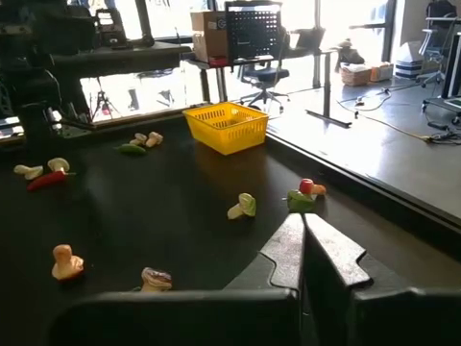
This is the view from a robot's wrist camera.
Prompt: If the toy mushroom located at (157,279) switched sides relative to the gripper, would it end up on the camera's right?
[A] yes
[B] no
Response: [A] yes

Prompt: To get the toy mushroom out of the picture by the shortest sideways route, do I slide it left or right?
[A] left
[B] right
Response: [A] left

